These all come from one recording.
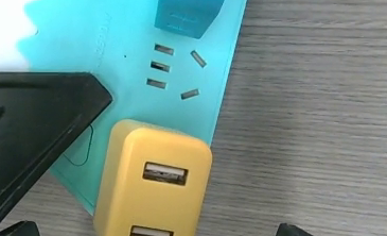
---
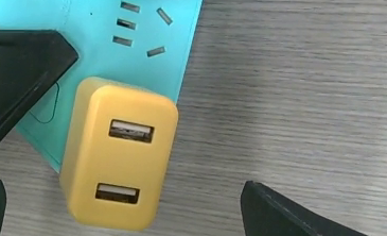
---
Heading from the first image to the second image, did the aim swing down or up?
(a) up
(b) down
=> (b)
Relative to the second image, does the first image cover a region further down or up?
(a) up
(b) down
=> (a)
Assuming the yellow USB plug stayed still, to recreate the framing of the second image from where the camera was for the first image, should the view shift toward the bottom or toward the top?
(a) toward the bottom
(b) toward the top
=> (a)
